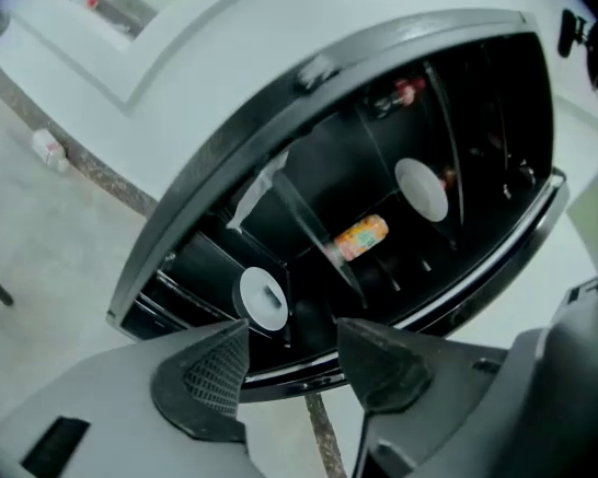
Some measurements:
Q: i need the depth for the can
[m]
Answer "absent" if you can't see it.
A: 0.331 m
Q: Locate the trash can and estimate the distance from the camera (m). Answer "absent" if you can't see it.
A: absent
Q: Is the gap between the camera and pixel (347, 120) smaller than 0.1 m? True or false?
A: False
